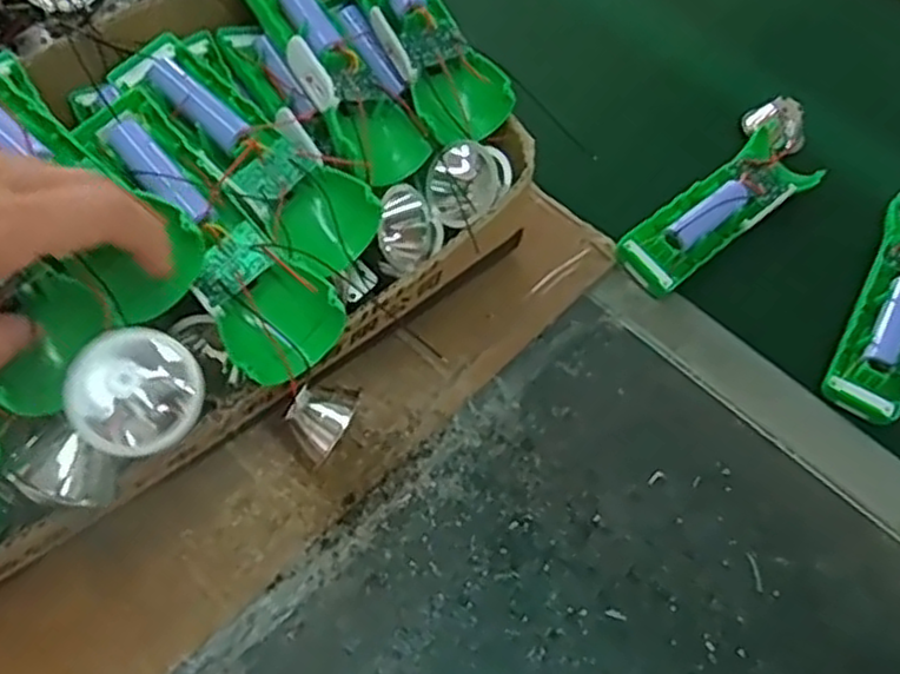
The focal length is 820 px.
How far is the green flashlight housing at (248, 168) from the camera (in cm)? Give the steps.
Edge pixels: (145, 46), (363, 252)
Physical size ≈ 15.1 cm
Size in the image = √((363 - 145)² + (252 - 46)²) = 300 px
Distance = focal length · physical size / size in the image = 820 · 15.1 / 300 = 41.3 cm
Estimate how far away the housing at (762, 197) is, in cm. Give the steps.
Edge pixels: (634, 280), (784, 163)
Physical size ≈ 11.6 cm
Size in the image = √((784 - 634)² + (280 - 163)²) = 190 px
Distance = focal length · physical size / size in the image = 820 · 11.6 / 190 = 50.1 cm
